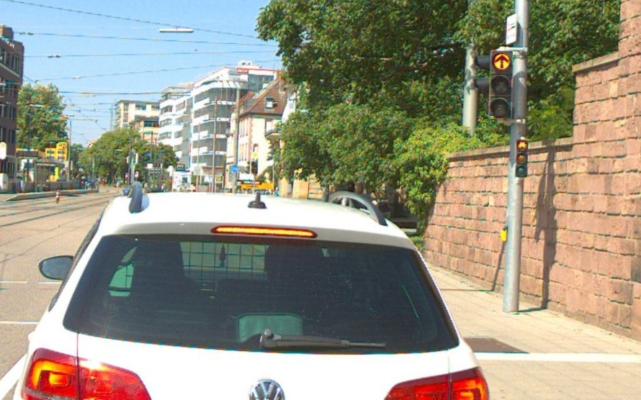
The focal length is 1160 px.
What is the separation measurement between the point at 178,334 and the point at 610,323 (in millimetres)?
10413

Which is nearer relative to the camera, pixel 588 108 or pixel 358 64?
pixel 588 108

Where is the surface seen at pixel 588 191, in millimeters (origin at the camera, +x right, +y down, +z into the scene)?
(3166, -102, 14158)

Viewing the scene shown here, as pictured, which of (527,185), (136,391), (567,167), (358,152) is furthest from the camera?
(358,152)

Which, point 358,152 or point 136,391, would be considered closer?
point 136,391

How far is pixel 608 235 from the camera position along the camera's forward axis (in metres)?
13.5

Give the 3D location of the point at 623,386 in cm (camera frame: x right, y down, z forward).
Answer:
(226, 133, 897)

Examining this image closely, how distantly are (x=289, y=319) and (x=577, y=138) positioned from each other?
11.4 meters

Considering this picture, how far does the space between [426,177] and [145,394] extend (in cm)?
1908

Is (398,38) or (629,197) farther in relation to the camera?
(398,38)

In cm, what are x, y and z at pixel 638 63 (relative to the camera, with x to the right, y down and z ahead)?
(335, -138, 1264)

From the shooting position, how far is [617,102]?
13293 mm

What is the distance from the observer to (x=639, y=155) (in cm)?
1253

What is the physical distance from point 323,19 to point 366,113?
41.7 feet

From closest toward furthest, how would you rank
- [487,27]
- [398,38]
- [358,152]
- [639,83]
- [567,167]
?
[639,83] → [567,167] → [487,27] → [398,38] → [358,152]

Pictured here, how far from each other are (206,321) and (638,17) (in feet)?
33.2

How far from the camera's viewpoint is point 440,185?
72.7ft

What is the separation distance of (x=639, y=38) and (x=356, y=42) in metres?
13.4

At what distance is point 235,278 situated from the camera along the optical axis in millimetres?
3711

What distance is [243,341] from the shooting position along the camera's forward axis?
364cm

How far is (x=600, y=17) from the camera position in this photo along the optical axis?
2036 centimetres

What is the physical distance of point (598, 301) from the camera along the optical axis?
13.7 metres

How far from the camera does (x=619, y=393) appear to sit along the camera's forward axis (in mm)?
8600
